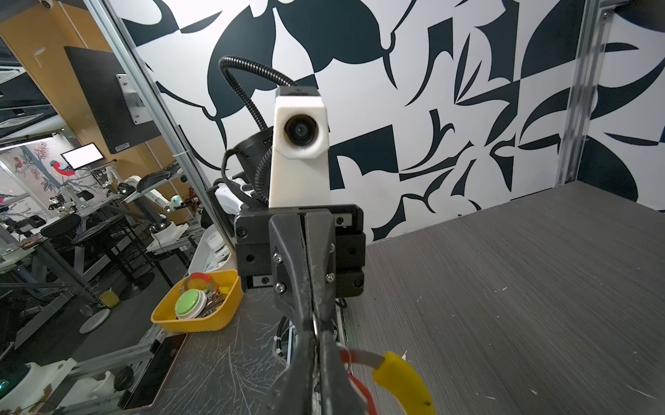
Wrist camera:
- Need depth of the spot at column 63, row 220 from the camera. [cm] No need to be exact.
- Looks like 234 cm.
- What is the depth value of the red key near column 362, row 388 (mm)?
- The depth is 66 mm.
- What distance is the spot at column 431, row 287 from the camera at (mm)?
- Around 524 mm.
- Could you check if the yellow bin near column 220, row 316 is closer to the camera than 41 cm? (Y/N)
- N.
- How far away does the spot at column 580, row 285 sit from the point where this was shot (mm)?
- I'd estimate 430 mm.
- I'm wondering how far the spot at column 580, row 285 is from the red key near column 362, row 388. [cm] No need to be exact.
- I get 60 cm.
